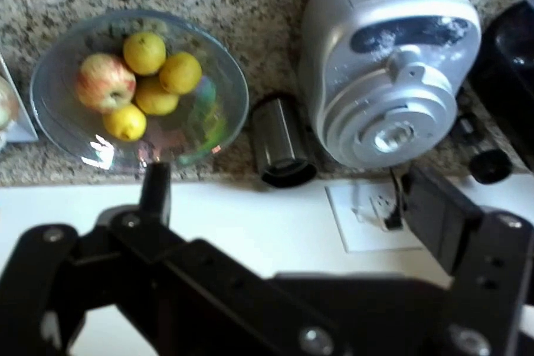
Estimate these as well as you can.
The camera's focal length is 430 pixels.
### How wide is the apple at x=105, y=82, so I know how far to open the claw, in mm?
83 mm.

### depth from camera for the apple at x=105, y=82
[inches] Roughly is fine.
24 in.

